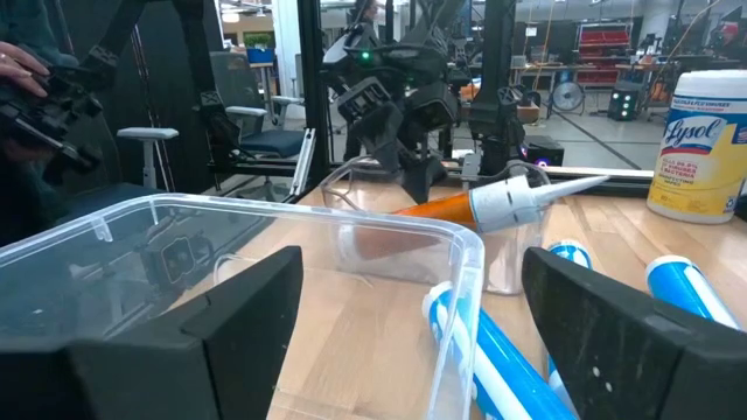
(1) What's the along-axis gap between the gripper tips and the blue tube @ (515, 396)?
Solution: 8.9 centimeters
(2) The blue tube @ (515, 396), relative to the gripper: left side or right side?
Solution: right
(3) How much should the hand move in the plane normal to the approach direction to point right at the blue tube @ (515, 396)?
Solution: right: 8.0 centimeters, down: 14.0 centimeters
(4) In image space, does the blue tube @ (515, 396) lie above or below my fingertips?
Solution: below
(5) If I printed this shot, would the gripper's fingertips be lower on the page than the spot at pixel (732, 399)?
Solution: no
